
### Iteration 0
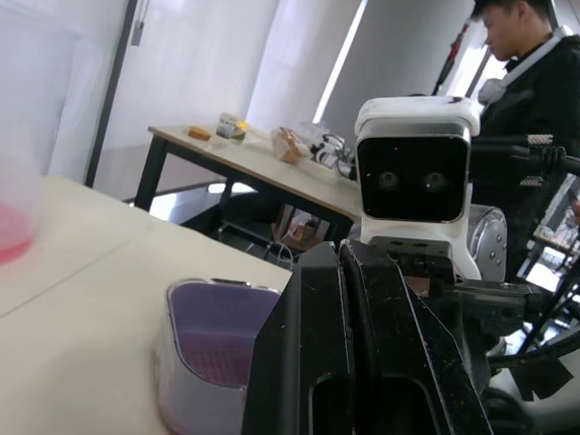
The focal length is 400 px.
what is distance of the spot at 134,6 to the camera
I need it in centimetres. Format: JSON {"value_cm": 114.2}
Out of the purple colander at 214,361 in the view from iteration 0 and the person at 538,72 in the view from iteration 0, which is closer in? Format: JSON {"value": "purple colander"}
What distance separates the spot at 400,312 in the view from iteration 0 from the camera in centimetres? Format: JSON {"value_cm": 6.4}

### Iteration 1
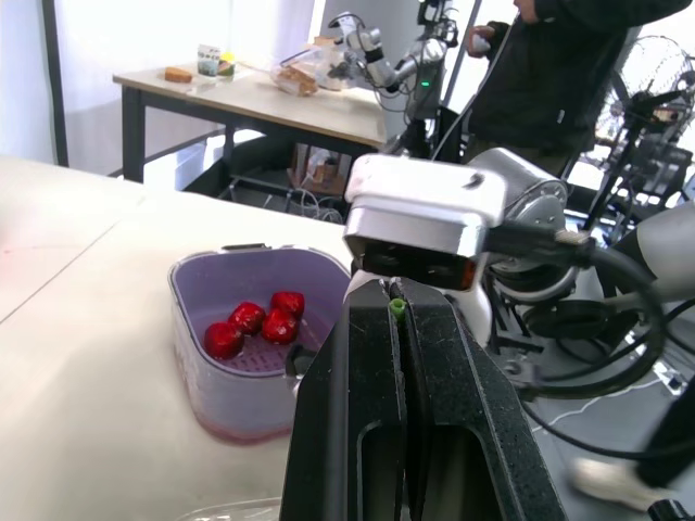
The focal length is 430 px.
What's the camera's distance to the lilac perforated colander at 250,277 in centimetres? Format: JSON {"value_cm": 39.4}
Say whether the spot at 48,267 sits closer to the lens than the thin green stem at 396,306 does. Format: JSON {"value": false}
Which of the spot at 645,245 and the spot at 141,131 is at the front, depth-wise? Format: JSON {"value": "spot at 645,245"}
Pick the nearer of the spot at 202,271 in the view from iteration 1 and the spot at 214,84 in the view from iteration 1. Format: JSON {"value": "spot at 202,271 in the view from iteration 1"}
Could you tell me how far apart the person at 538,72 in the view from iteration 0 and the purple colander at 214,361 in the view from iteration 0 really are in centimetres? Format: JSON {"value_cm": 102.4}
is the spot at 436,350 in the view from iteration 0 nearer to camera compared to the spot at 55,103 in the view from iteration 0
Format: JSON {"value": true}
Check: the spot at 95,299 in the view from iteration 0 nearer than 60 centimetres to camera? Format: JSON {"value": true}
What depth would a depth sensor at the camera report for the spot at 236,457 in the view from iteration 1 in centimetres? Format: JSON {"value_cm": 27.8}
